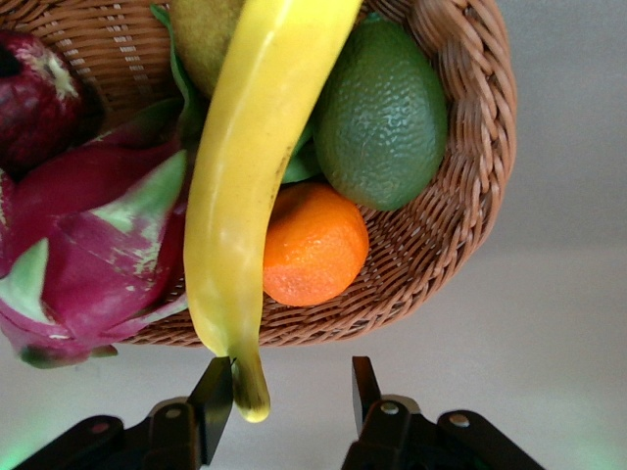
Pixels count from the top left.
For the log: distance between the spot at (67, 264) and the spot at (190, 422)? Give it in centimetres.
About 10.5 cm
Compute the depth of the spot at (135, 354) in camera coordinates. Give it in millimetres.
About 363 mm
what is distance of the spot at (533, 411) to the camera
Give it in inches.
About 13.6 in
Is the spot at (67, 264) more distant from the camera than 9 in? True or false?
False
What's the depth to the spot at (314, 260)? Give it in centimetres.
About 19.1 cm
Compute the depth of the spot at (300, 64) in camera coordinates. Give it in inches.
About 4.7 in
